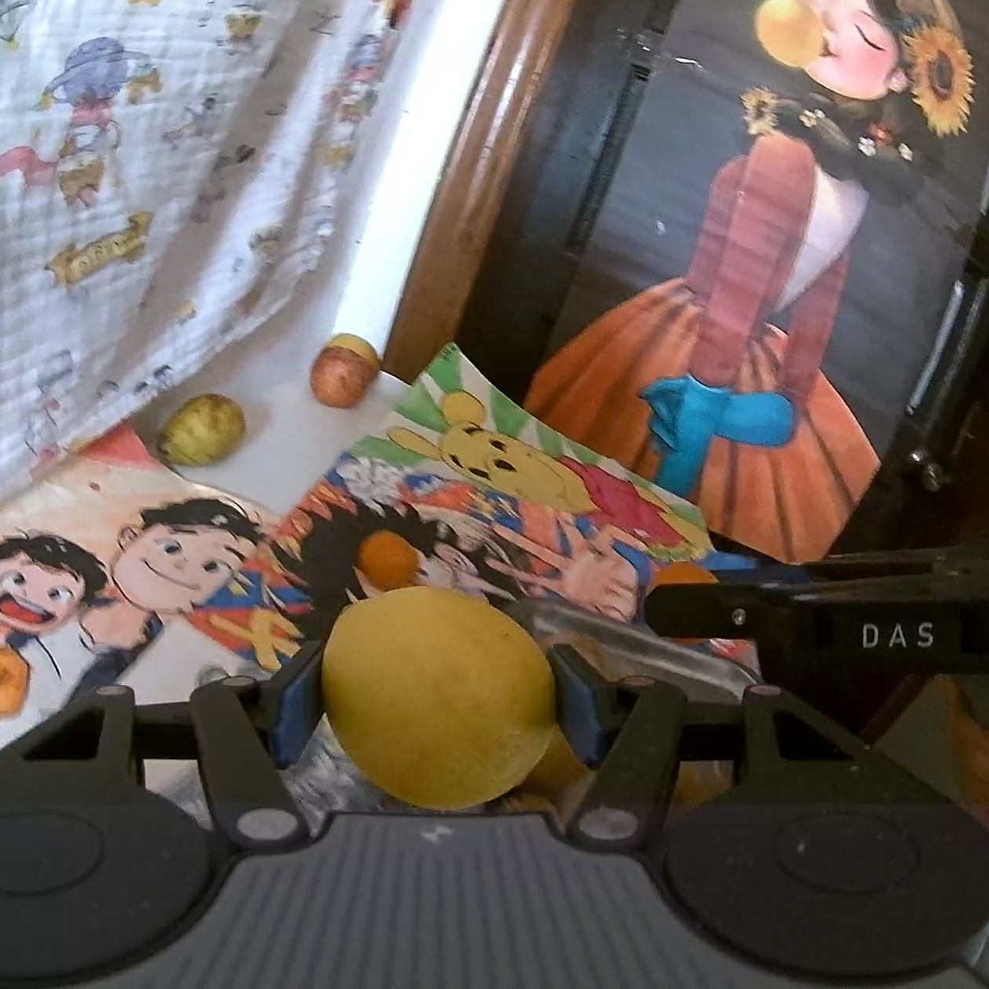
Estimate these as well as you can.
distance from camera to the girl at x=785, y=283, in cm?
70.1 cm
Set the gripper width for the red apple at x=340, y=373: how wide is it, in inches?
2.5 in
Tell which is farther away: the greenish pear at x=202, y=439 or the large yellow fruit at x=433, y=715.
The greenish pear
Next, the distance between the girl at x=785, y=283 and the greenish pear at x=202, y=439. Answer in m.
0.804 m
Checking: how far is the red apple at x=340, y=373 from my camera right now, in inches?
22.1 in
